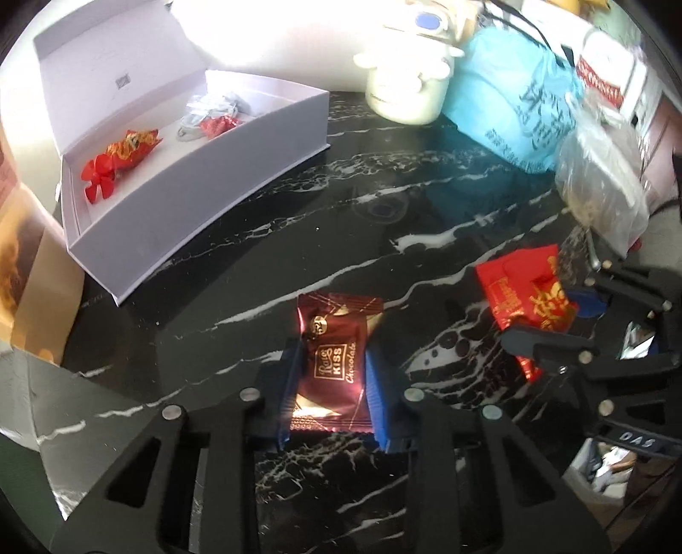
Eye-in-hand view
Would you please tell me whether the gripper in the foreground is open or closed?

Partly open, around a packet

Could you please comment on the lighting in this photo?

The lighting is uneven, with a very bright, washed-out area near the top and darker areas below.

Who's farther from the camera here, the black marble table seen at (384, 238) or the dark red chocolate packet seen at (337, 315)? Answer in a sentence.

Measured from the camera, the farther of the black marble table seen at (384, 238) and the dark red chocolate packet seen at (337, 315) is the black marble table.

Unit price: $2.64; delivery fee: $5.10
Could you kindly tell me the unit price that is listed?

$2.64

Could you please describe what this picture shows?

A black gripper holds a shiny dark red chocolate packet over a black marbled table, with an open pale box, a red packet, a light blue bag and other items around it.

